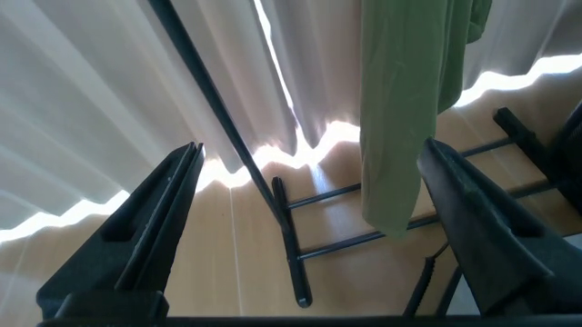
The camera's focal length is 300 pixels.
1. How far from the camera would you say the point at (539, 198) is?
29.9 inches
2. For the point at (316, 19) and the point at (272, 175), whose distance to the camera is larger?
the point at (272, 175)
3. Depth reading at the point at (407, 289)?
27.6 inches
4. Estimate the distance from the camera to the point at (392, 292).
27.8 inches
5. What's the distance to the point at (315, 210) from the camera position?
34.6 inches
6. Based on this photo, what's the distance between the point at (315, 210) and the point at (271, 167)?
9.2 inches
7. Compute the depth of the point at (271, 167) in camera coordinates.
40.1 inches
